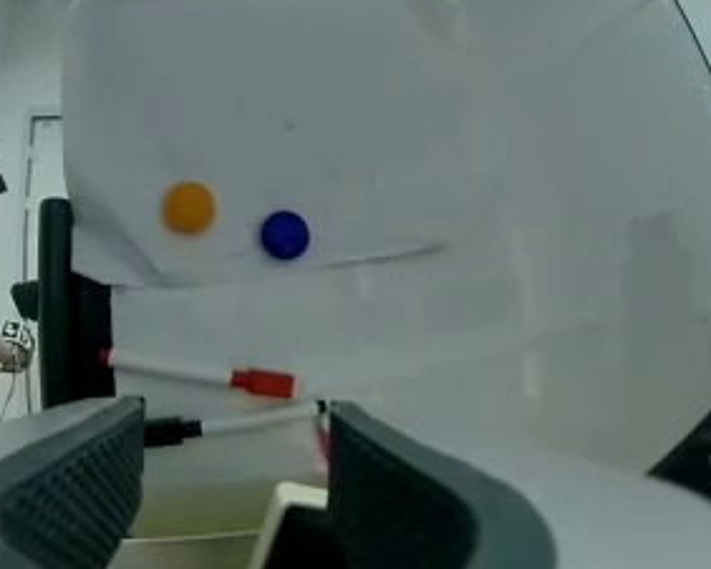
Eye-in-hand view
Does the point at (442, 336) appear closer to the camera than the point at (185, 499) in this picture? Return a boolean.
False
Estimate the camera's range to the point at (119, 351). I need it in cm. Leave out the unit.
17.8
Could you tell me how far apart the point at (185, 499) and the point at (119, 351) really are? I need it in cm. Leave out the unit.
9.3
Is the point at (492, 310) or the point at (150, 210) the nearer one?
point at (150, 210)
Which one is more in the foreground, the point at (394, 310) or the point at (258, 195)?
point at (258, 195)
